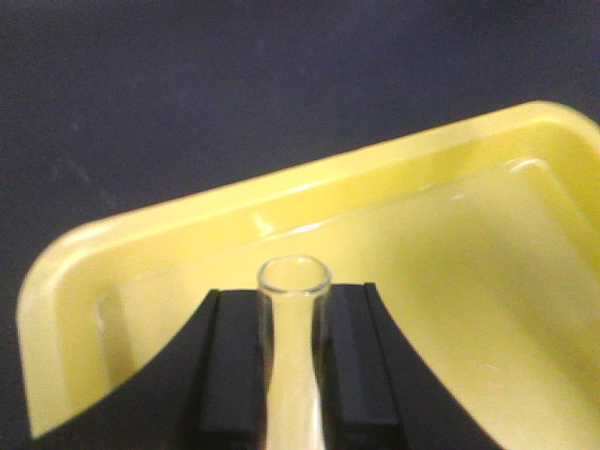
[request] Between the spot at <260, 110> and the spot at <489, 410>, which is nearer the lens?
[reply] The spot at <489, 410> is the nearer one.
[request] Between the spot at <334, 412> and the spot at <159, 336>, which is nearer the lens?
[reply] The spot at <334, 412> is the nearer one.
[request] Between the spot at <129, 106> and the spot at <324, 304>, which is nearer the lens?
[reply] The spot at <324, 304> is the nearer one.
